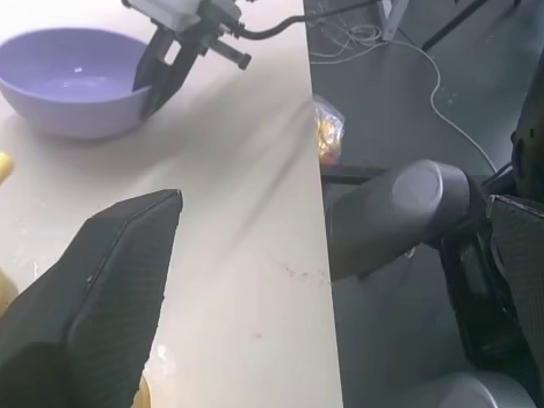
In camera coordinates, point (440, 407) has a depth of 15.1 inches.
The range from the camera to point (283, 56) is 18.9 inches.
In this photo, of point (278, 256) and point (196, 141), the one closer to the camera is point (278, 256).
Relative to the camera, point (132, 208) sits at a depth of 3.3 inches.
The picture puts point (239, 334) at a depth of 12.2 inches.
